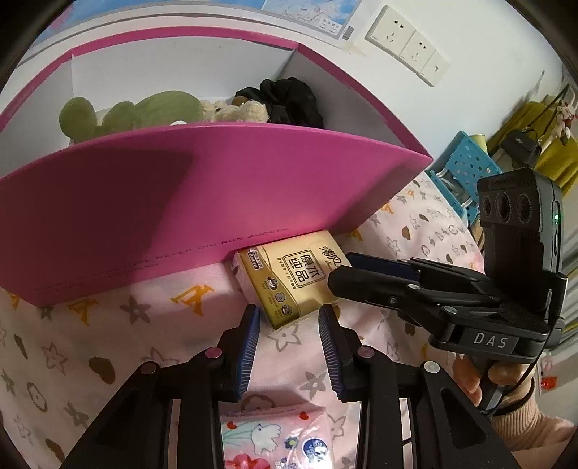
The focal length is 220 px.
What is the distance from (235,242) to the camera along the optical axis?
125 millimetres

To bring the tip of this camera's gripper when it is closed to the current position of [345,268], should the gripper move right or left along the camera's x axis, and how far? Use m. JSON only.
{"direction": "right", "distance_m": 0.032}

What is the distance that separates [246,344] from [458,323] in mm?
94

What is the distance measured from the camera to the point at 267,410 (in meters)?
0.101

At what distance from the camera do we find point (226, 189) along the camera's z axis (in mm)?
80

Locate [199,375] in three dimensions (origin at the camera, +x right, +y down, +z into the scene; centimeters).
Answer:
(-3.0, 4.0, 6.1)

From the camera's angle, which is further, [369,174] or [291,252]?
[291,252]

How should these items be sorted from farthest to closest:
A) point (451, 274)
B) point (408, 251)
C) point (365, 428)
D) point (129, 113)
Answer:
point (408, 251)
point (451, 274)
point (129, 113)
point (365, 428)

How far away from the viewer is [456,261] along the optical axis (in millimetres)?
269

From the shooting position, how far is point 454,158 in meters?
0.587

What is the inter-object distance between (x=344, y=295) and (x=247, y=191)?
7.9 centimetres

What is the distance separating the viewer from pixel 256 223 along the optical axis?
115 mm

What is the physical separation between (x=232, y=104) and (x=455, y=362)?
0.378 metres

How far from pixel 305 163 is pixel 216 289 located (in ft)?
0.309

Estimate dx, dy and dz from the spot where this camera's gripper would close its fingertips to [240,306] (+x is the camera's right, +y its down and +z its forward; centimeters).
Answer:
(-3.1, -0.2, 0.6)

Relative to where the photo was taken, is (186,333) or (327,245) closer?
(186,333)

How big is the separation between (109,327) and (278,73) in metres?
0.332

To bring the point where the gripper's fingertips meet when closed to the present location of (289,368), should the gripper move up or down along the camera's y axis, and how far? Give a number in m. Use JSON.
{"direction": "down", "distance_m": 0.037}

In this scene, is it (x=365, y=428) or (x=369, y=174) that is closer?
(x=365, y=428)

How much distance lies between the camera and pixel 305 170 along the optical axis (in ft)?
0.295

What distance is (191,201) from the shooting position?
77 mm

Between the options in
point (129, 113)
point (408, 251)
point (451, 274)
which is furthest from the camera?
point (408, 251)

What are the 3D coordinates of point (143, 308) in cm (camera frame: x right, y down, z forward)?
(-8.8, 3.3, 11.0)

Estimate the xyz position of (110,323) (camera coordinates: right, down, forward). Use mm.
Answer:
(-108, 42, 96)

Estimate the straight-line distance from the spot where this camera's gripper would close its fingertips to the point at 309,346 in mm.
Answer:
30

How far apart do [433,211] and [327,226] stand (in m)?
0.259

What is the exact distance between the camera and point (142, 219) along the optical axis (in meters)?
0.070
